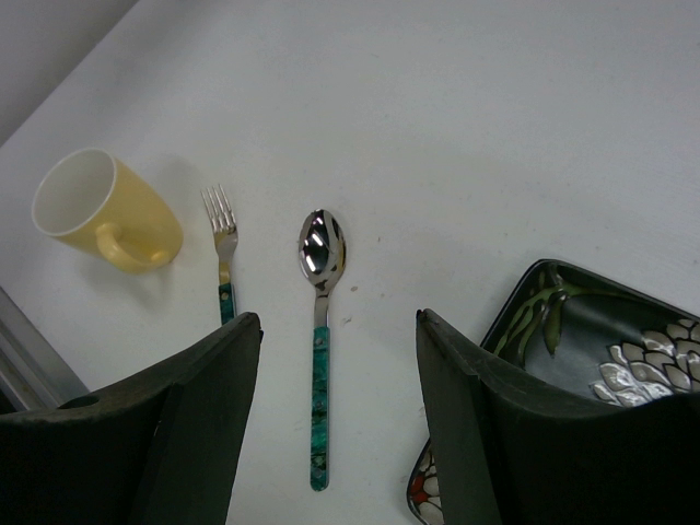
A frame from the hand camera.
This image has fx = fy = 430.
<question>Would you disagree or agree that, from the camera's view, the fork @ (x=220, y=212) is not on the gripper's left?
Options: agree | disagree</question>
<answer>disagree</answer>
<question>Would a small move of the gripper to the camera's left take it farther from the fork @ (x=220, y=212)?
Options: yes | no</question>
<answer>no</answer>
